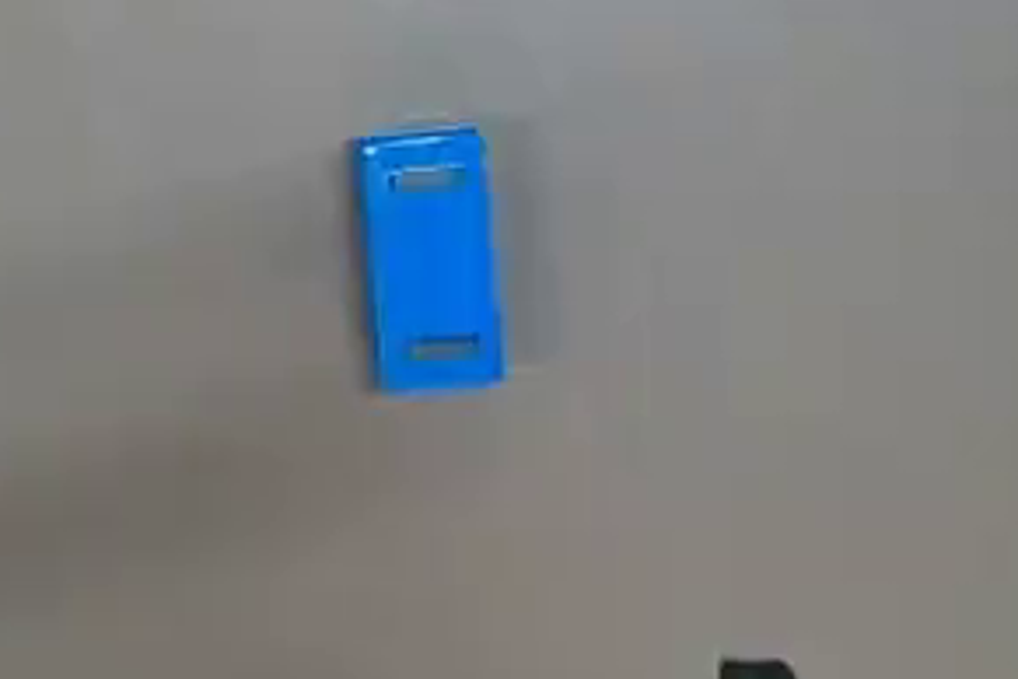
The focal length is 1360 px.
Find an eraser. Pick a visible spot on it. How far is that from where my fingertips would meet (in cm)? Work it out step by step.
Where the fingertips would meet: at (332, 673), depth ≈ 15.6 cm
Eraser: at (428, 264), depth ≈ 55.5 cm
Ahead = object depth - fingertip depth = 55.5 - 15.6 = 39.9 cm
Right of the fingertips ≈ 1.7 cm
Down from the fingertips ≈ -2.8 cm
Straight-line distance = √(ahead² + right² + down²) = √(39.9² + 1.7² + (-2.8)²) = 40.0 cm
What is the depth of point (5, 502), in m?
0.60
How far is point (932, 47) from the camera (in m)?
0.59
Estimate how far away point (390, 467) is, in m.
0.60
